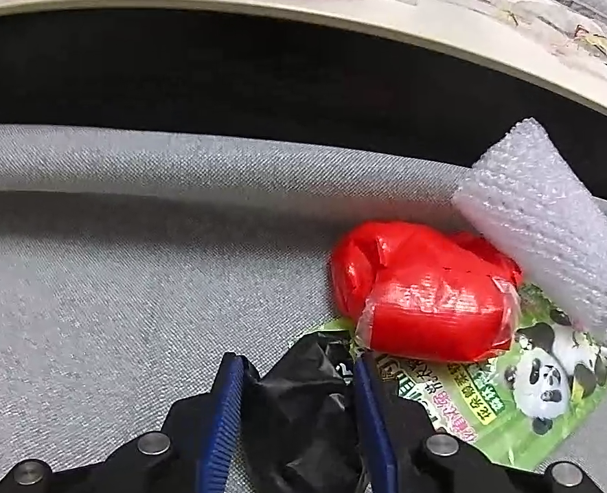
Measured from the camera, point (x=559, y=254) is 14.8 centimeters away.
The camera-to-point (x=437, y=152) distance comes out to 19.6 centimeters.
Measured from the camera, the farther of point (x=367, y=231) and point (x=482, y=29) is point (x=482, y=29).
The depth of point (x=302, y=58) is 16.6 centimeters.
